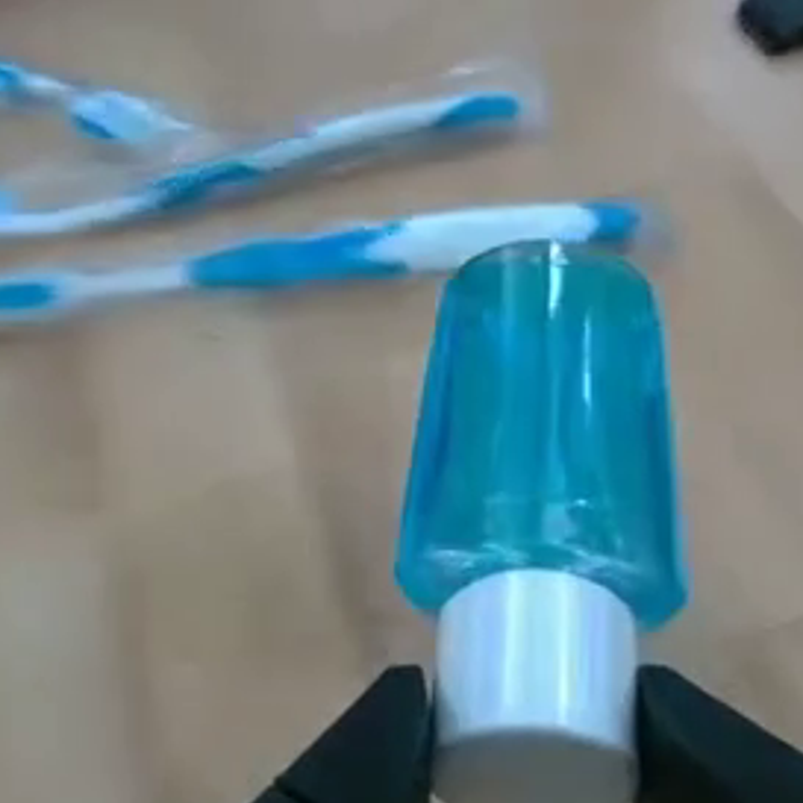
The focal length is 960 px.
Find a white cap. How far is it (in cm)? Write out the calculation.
Pixel: (536, 630)
Opposite edges: (436, 698), (630, 698)
Apparent size = 630 − 436 = 194 px
Physical size ≈ 2.0 cm
Distance from the camera = focal length × physical size ÷ apparent size = 960 × 2.0 ÷ 194 = 9.9 cm
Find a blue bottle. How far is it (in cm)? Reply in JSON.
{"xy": [542, 539], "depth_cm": 10.5}
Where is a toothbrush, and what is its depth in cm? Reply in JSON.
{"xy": [425, 242], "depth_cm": 24.9}
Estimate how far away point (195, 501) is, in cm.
22.5
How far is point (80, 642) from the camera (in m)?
0.209
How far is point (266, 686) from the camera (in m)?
0.196
